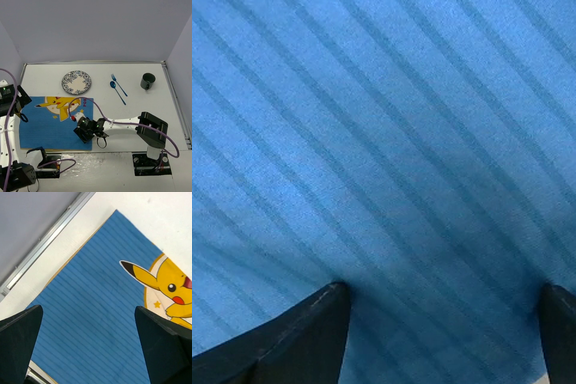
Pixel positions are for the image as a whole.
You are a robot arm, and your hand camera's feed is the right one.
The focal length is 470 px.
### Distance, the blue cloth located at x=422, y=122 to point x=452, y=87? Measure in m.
They're about 0.013m apart.

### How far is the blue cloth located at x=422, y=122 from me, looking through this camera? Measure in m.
It's about 0.134m away.

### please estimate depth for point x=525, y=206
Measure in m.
It's roughly 0.132m from the lens.

